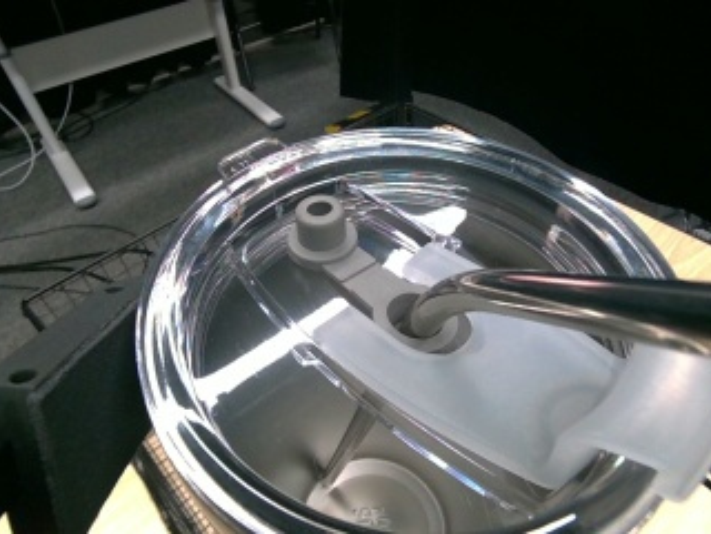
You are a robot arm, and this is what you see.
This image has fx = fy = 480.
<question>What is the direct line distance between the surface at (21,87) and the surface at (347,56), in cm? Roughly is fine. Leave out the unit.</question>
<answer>110</answer>
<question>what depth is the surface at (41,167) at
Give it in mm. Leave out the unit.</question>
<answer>1788</answer>
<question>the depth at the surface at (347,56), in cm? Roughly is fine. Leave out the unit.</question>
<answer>164</answer>
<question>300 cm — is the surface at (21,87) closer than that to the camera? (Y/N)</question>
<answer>Y</answer>
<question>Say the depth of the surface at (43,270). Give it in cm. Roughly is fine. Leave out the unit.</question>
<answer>143</answer>
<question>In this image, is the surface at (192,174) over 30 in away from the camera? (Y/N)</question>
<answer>Y</answer>
